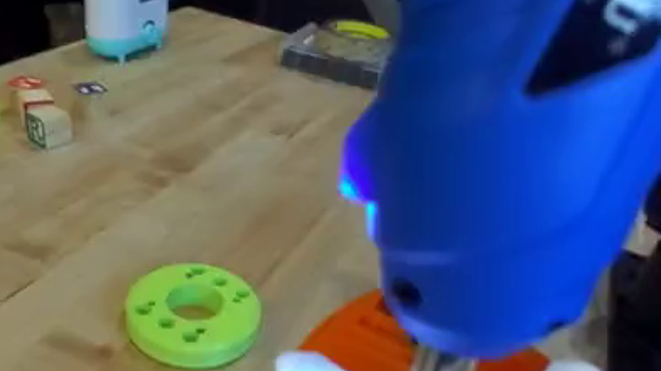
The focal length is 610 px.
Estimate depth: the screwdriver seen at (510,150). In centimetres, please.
approximately 8.8 cm

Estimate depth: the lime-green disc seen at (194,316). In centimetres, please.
approximately 41.9 cm

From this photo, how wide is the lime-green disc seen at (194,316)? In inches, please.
approximately 3.4 in

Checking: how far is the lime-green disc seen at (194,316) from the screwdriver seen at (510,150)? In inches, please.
approximately 13.5 in

